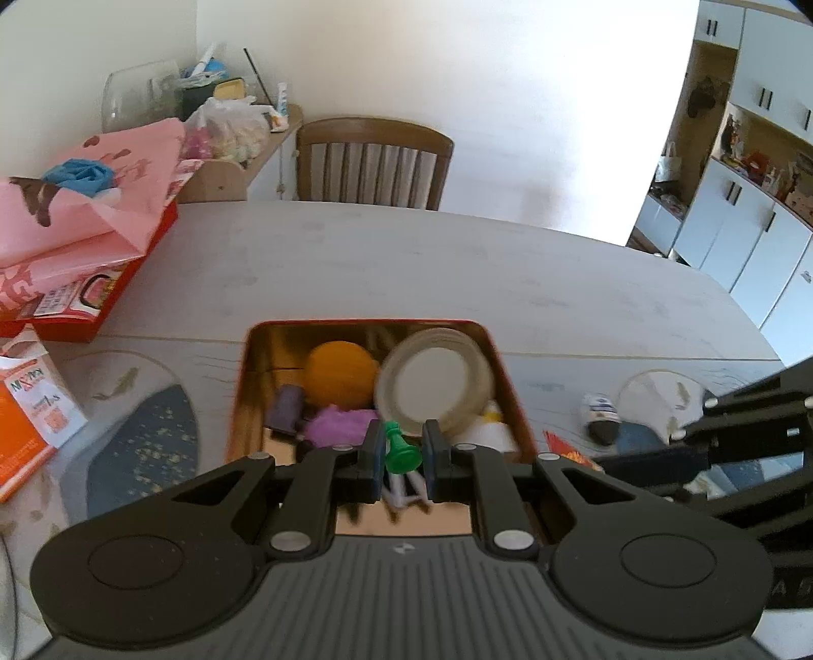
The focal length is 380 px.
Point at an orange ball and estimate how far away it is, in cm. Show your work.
Position in the image: (340, 372)
Opposite edges: (303, 371), (375, 378)
Span in pixels = sqrt((375 - 303)^2 + (378 - 371)^2) = 72 px
Physical span: about 4.9 cm
Distance = focal length * physical span / span in pixels = 380 * 4.9 / 72 = 25.9 cm
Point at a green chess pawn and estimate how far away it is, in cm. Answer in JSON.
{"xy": [405, 457], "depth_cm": 13.2}
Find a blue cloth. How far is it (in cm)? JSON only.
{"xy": [94, 182], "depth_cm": 25.0}
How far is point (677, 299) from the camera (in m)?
0.516
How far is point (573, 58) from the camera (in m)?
0.862
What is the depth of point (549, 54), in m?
0.857
